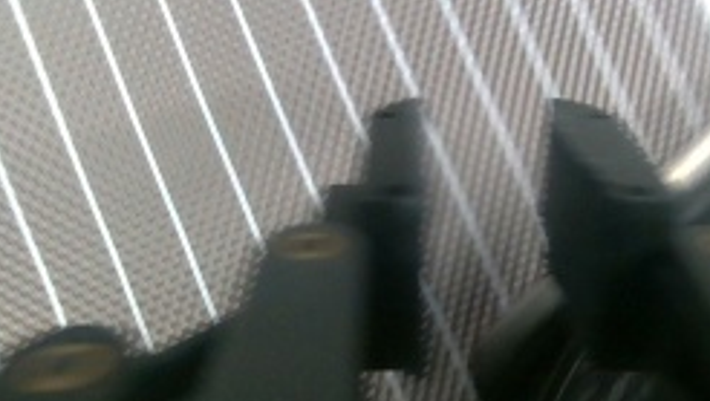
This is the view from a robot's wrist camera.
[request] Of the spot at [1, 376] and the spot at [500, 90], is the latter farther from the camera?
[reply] Yes.
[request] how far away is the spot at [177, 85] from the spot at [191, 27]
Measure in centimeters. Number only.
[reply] 1.2
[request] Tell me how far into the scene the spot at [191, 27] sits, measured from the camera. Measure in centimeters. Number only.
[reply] 12.6
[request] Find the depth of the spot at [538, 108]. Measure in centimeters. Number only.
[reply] 12.1
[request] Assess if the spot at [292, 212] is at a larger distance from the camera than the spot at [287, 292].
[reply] Yes.
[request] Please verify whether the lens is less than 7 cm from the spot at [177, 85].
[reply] No.
